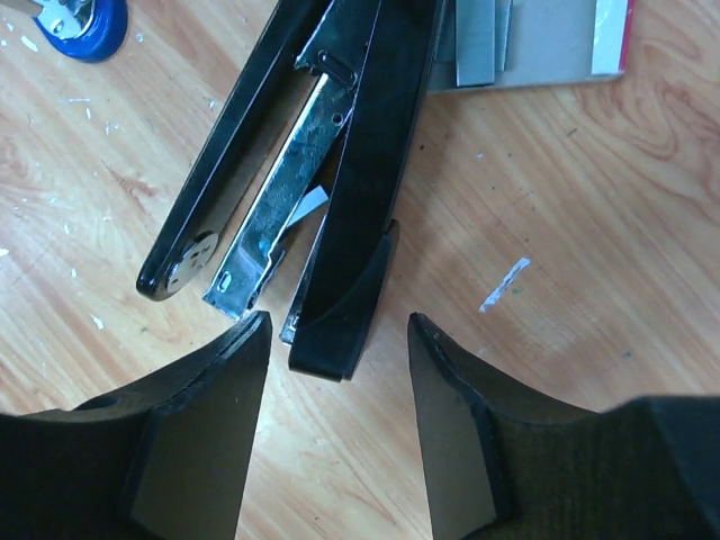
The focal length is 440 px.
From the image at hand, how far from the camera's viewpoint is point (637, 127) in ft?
0.465

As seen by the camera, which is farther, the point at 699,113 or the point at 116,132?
the point at 116,132

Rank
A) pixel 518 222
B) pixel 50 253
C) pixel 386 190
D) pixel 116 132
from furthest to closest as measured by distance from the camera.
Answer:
pixel 50 253 → pixel 116 132 → pixel 518 222 → pixel 386 190

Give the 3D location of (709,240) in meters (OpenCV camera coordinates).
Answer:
(0.118, -0.009, 0.144)

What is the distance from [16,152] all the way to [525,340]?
0.238 m

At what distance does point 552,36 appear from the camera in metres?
0.138

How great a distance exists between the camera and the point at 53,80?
186mm

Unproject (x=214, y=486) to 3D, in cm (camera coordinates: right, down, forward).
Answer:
(-3.0, 4.7, 9.2)

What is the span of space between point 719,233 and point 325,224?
130 millimetres

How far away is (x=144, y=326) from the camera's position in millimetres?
205

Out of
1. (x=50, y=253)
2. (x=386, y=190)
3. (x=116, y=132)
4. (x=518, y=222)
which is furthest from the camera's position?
(x=50, y=253)

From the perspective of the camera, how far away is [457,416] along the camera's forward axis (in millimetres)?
81

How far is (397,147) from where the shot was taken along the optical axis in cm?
13.1

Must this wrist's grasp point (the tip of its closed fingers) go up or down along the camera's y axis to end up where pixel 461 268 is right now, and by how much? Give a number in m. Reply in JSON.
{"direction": "up", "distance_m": 0.019}

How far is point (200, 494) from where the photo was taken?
8.4 centimetres

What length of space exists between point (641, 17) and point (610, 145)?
0.127ft

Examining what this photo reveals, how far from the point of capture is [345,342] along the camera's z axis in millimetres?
148

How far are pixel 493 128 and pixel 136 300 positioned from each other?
0.561 ft

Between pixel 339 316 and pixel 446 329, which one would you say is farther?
pixel 446 329

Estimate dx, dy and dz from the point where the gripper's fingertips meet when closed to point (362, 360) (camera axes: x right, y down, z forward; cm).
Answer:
(0.9, 2.0, 3.5)

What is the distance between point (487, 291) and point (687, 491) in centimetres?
13.7

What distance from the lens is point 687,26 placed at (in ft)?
0.435

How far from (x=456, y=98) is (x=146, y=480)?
0.467 ft

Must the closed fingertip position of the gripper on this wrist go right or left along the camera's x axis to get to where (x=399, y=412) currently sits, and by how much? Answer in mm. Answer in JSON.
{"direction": "right", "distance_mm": 25}

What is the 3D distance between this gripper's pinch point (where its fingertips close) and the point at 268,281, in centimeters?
4.9

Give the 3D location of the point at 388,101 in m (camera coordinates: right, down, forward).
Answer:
(0.009, -0.048, 0.127)

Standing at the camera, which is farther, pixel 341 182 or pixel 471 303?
pixel 471 303
